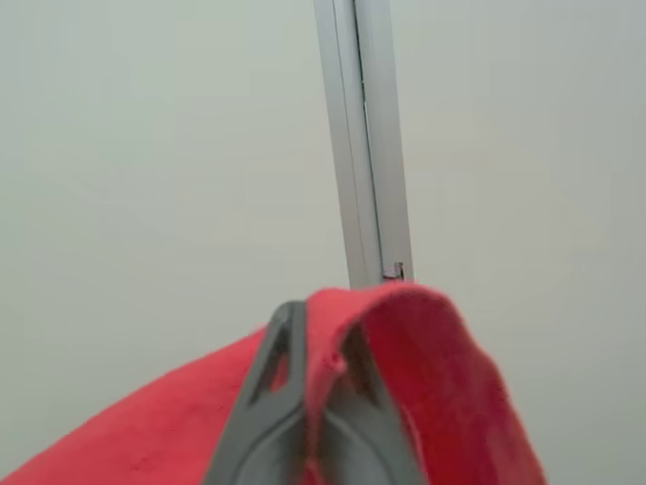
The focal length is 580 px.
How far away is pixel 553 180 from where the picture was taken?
0.533 m

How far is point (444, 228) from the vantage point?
22.40 inches

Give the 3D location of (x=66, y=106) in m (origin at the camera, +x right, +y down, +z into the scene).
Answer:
(-0.290, -0.154, 0.656)

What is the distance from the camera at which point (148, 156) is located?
642 millimetres

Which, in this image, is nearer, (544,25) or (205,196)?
(544,25)

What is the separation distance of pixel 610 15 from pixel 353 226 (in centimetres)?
29.3

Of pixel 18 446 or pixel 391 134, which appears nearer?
pixel 391 134

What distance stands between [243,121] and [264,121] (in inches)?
0.92

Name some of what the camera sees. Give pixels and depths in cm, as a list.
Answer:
- metal strip [348, 71]: 57.0 cm

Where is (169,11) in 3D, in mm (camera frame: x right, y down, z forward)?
(-158, -236, 603)

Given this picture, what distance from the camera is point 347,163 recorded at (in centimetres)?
58.6

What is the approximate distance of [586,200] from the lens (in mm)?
528

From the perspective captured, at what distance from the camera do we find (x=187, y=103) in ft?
2.027

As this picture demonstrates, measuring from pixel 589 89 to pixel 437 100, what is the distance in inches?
5.17

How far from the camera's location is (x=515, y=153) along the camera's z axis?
21.17 inches

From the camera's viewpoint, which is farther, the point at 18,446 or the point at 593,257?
the point at 18,446

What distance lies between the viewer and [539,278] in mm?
553

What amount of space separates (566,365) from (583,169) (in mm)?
192
